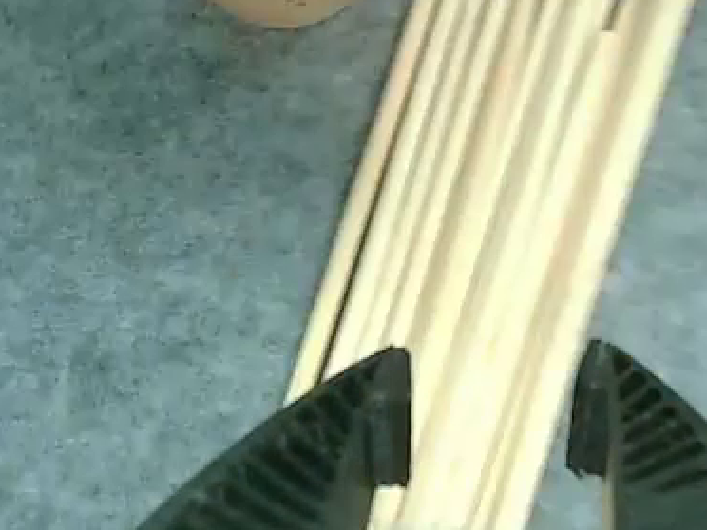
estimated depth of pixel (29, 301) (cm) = 24.3
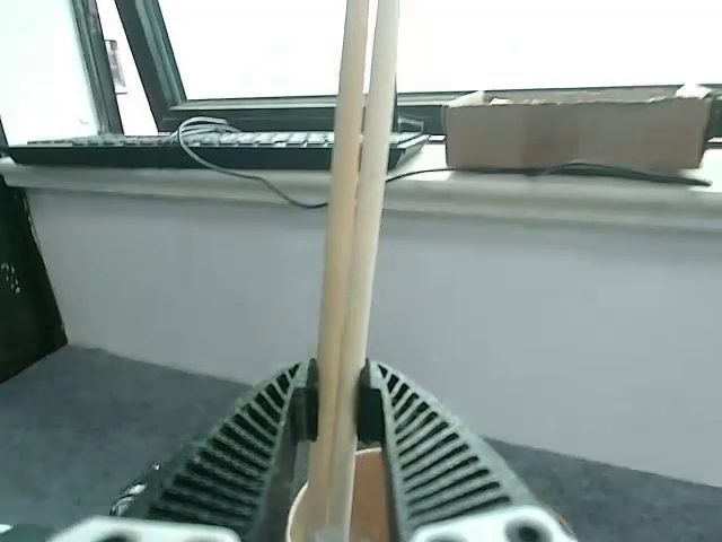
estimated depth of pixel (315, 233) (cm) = 51.4
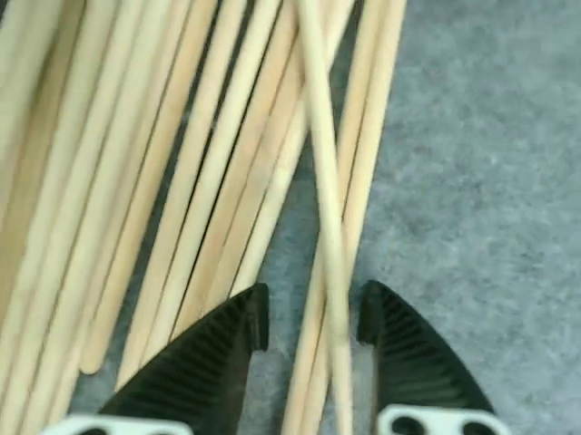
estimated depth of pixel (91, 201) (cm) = 11.5
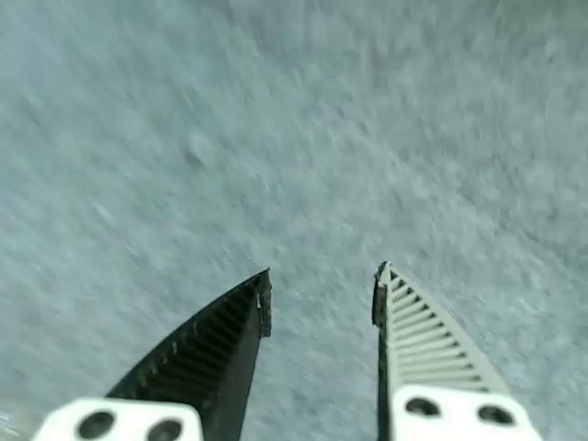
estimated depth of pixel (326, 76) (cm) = 21.1
